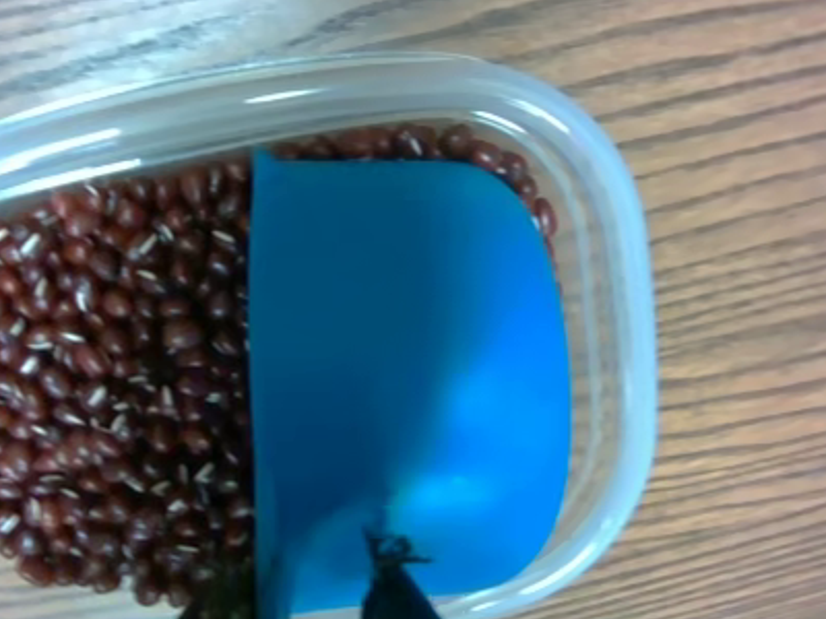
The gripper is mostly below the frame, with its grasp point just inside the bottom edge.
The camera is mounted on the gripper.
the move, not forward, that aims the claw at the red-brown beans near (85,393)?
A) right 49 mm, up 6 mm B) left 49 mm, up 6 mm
B) left 49 mm, up 6 mm
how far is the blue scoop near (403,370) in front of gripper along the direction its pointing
17 mm.
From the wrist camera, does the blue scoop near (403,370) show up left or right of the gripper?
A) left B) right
B) right
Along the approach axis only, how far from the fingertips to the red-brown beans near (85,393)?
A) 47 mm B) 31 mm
A) 47 mm
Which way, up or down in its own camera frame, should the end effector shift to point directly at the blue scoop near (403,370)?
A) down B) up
B) up
